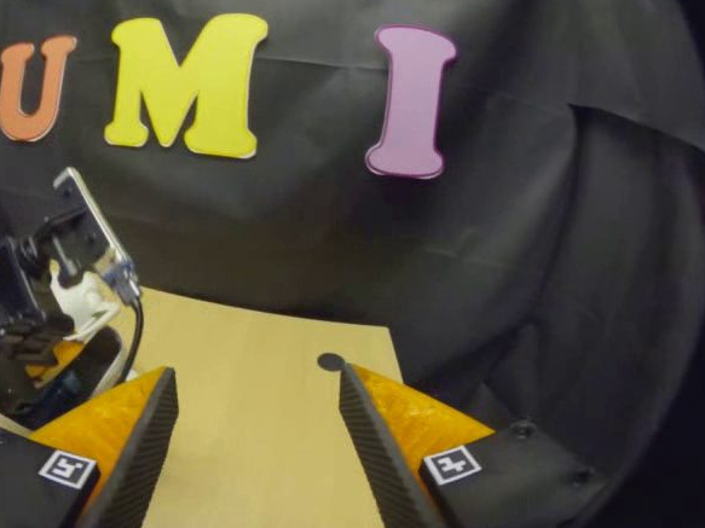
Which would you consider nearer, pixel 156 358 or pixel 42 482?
pixel 42 482

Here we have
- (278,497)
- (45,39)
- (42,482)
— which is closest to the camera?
(42,482)

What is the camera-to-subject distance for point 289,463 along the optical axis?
503mm

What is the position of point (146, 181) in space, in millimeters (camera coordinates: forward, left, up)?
(725, 419, 194)

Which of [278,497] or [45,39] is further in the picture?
[45,39]

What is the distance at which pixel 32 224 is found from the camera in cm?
76.1

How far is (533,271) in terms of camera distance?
0.890 m

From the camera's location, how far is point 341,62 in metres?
0.642

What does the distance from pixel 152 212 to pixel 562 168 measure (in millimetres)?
912

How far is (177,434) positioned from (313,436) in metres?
0.207

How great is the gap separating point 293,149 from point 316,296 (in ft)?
1.175

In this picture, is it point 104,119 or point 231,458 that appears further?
point 104,119

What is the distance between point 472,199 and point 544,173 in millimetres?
195

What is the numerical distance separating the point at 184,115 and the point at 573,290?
3.263ft

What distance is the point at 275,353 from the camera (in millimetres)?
745

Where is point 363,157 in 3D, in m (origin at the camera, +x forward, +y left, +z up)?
(0.717, -0.027, 0.222)

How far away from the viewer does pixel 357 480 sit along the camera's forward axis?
496 mm

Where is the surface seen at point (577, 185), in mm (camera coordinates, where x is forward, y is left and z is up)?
(817, -547, 187)

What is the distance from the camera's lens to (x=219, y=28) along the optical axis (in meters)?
0.606

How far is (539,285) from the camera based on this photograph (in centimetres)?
90.7

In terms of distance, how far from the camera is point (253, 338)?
2.536ft

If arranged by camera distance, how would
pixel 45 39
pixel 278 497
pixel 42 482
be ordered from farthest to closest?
pixel 45 39
pixel 278 497
pixel 42 482

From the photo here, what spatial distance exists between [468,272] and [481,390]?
0.461 metres
